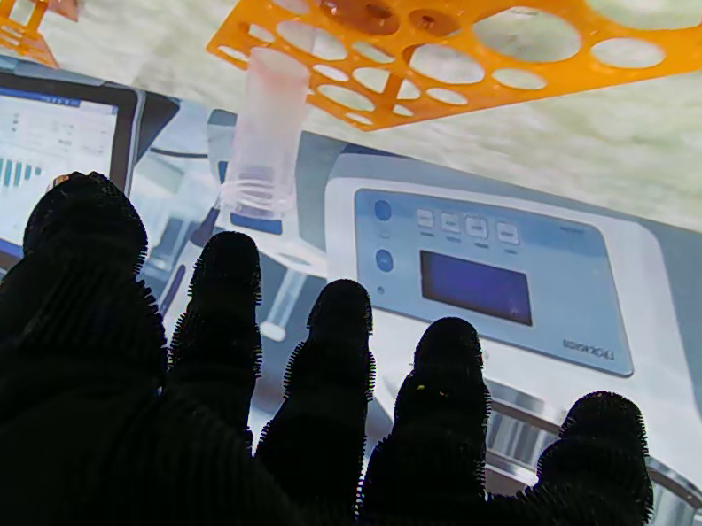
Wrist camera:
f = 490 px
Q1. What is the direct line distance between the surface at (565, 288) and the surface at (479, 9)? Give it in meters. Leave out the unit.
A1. 0.545

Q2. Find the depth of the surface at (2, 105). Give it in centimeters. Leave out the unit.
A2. 86.4

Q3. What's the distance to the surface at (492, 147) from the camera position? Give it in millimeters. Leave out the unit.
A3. 396

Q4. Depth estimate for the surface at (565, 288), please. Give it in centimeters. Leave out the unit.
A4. 62.4

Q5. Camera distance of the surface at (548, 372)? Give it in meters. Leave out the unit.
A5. 0.603

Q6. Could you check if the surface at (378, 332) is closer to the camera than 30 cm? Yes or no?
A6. no

